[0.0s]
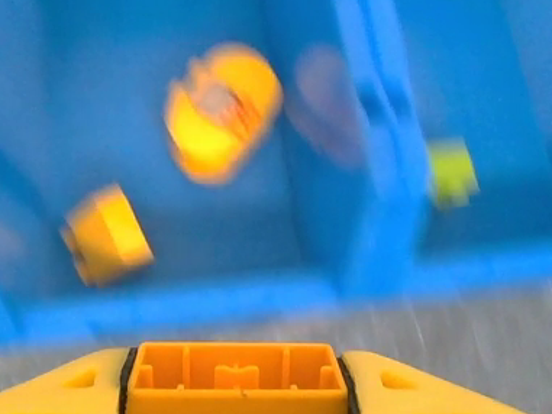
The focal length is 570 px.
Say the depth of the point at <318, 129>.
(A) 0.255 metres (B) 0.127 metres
A
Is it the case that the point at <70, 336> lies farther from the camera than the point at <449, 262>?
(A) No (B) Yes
A
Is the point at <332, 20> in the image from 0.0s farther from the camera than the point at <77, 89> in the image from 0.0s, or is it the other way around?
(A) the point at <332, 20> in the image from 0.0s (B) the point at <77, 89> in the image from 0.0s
B
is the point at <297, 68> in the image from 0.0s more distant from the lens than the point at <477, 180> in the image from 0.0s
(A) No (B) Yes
A
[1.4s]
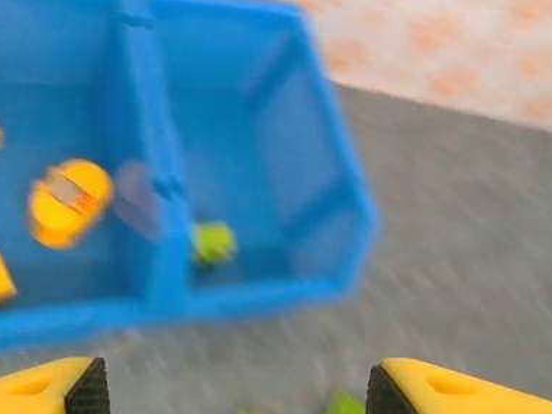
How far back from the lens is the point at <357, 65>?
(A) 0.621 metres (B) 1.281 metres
A
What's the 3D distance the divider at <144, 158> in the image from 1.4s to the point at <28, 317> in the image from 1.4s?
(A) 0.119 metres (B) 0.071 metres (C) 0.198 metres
A
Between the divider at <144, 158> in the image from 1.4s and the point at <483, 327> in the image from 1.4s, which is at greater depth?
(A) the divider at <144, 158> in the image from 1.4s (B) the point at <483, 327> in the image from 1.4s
B
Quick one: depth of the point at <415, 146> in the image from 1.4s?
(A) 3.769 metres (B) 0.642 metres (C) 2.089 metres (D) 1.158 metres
B
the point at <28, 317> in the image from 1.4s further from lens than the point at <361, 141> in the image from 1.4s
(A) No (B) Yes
A
